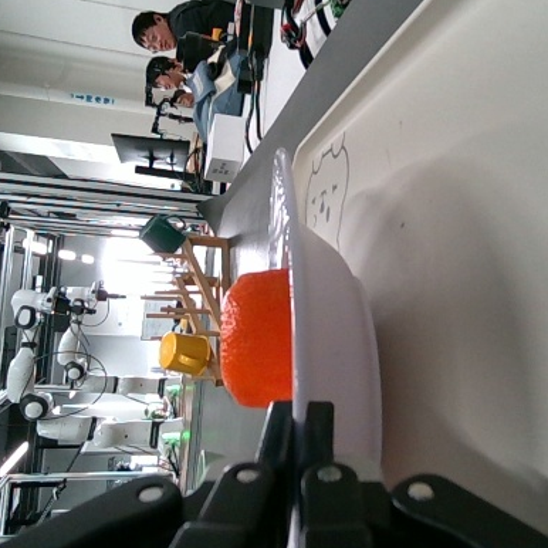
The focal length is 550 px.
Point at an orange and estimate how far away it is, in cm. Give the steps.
Location: (259, 338)
Edge pixels: (255, 273), (255, 406)
Apparent size = 406 − 273 = 133 px
Physical size ≈ 5.6 cm
Distance from the camera = focal length × physical size ÷ apparent size = 550 × 5.6 ÷ 133 = 23.2 cm
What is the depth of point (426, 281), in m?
0.211
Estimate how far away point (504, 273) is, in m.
0.160
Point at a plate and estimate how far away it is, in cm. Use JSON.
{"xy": [344, 332], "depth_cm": 18.0}
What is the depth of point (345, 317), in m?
0.183
